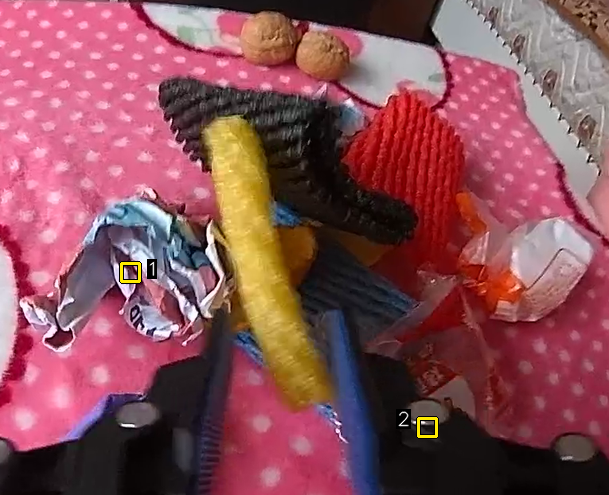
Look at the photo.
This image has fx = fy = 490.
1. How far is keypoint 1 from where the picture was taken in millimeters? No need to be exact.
141 millimeters
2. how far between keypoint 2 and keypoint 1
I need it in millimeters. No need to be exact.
99 millimeters
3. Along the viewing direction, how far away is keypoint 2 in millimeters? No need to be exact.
75 millimeters
